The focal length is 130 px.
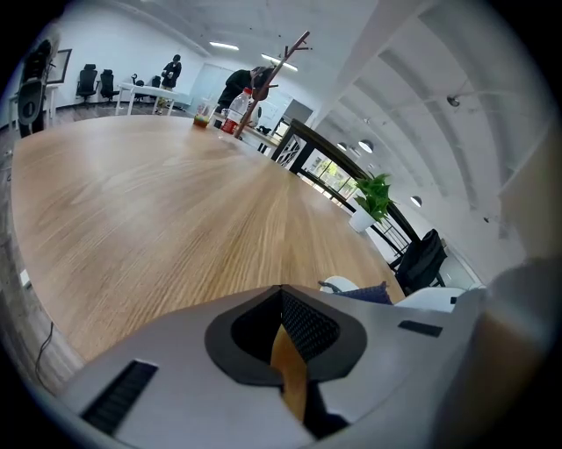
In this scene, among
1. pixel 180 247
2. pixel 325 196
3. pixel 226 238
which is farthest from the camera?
pixel 325 196

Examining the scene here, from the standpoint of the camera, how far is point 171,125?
0.305 metres

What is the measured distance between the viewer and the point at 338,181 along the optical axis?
5357mm

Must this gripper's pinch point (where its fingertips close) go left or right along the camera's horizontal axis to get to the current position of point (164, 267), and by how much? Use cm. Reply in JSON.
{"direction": "left", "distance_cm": 10.6}

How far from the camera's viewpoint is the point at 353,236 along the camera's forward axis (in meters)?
0.469

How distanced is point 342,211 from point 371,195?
213 mm

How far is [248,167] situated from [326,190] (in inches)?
25.87

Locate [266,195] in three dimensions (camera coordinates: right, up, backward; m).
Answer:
(-0.030, 0.060, -0.297)

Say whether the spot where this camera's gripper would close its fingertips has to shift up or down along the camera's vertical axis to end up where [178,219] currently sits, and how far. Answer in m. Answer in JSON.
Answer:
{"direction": "up", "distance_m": 0.057}

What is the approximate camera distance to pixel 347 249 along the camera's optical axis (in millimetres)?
341

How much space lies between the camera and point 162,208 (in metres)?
0.125

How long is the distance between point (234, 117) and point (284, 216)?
0.446m

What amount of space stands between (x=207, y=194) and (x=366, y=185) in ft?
1.971

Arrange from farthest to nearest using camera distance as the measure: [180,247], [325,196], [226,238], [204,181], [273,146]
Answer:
1. [273,146]
2. [325,196]
3. [204,181]
4. [226,238]
5. [180,247]

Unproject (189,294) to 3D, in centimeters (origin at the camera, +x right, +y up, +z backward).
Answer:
(-7.3, -5.8, -8.8)

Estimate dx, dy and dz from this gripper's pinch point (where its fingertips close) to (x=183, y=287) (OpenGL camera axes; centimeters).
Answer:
(-8.7, 0.0, 2.1)

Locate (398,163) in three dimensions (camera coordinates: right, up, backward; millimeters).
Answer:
(4873, 2433, -4134)

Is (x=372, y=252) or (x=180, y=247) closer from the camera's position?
(x=180, y=247)

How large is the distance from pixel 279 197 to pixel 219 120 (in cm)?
178.0

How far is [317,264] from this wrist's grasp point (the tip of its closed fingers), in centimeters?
12.2

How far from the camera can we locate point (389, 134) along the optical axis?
3.222 m

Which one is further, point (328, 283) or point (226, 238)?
point (328, 283)

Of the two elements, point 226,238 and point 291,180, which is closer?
point 226,238

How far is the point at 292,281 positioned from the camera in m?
0.160

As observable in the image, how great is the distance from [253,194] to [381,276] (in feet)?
1.504

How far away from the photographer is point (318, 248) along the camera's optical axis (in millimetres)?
257

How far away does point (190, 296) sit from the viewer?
87 millimetres
